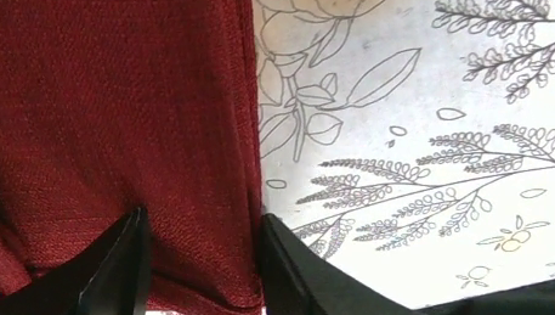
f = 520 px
distance camera point (159, 103)
(in centimetres) Format: JSON Answer: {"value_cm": 12.3}
What's the range from the camera to point (125, 202), in centimetres? Format: JSON Answer: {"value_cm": 13.8}
What is the distance between the camera and point (29, 302), in centimetres? Format: JSON Answer: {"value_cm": 7.7}
Could you estimate how far point (464, 110) is from the camera, in centimetres? Format: JSON Answer: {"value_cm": 13.8}
